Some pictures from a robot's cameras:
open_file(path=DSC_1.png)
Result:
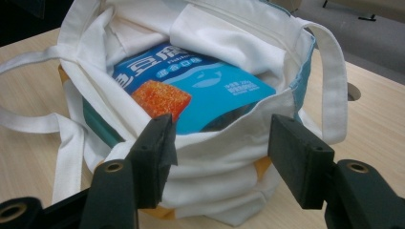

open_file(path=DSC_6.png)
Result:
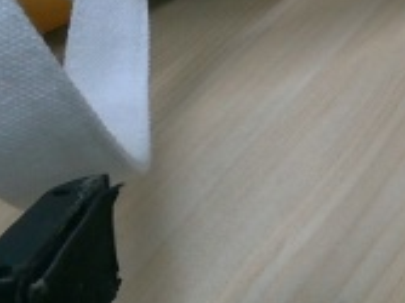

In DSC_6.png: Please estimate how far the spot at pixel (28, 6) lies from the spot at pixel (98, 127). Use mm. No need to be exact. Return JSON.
{"value_mm": 82}
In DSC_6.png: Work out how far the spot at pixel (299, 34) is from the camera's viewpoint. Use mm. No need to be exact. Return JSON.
{"value_mm": 203}
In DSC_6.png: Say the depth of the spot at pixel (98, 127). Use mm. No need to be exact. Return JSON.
{"value_mm": 98}
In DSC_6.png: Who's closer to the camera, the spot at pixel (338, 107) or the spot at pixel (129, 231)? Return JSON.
{"value": "spot at pixel (129, 231)"}
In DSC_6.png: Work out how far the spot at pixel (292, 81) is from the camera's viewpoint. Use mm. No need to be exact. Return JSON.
{"value_mm": 189}
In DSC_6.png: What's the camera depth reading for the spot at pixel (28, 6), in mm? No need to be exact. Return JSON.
{"value_mm": 163}
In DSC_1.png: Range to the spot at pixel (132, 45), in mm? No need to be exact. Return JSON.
{"value_mm": 291}
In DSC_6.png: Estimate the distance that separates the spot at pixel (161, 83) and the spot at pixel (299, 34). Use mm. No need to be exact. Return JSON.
{"value_mm": 57}
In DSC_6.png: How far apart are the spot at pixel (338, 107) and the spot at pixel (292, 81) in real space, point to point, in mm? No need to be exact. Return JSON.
{"value_mm": 20}
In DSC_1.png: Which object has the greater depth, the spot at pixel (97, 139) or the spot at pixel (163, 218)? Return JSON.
{"value": "spot at pixel (97, 139)"}
